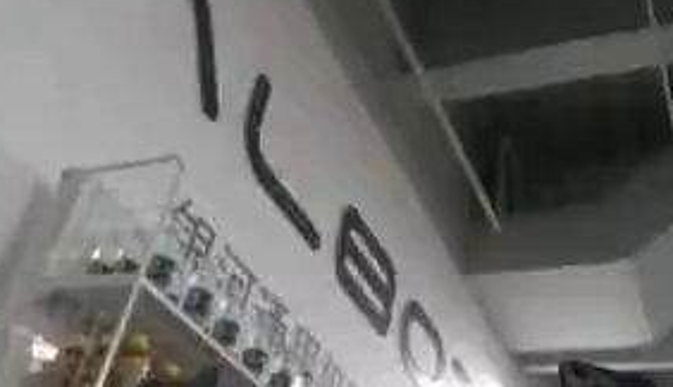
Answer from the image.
Question: Distance, point (523,340) to point (363,189), in feet? Answer in JSON.
Answer: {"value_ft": 4.1}

Question: What depth would a depth sensor at the camera report for point (5,247), in feet? Answer in JSON.
Answer: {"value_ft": 3.6}

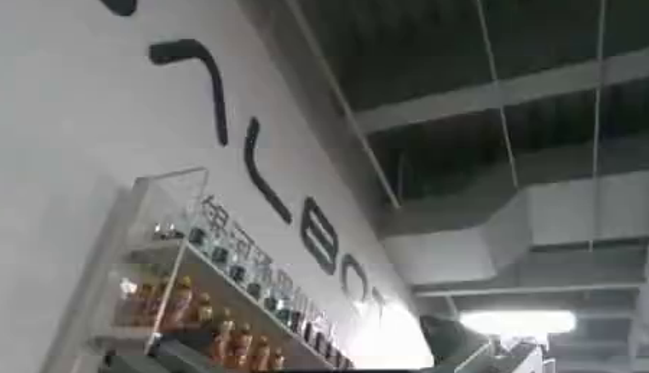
Question: Distance, point (13,306) to point (630,128), in feet? Answer in JSON.
Answer: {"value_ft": 9.1}

Question: What depth would a depth sensor at the camera report for point (630,128), in feet? Answer in JSON.
Answer: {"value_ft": 8.3}

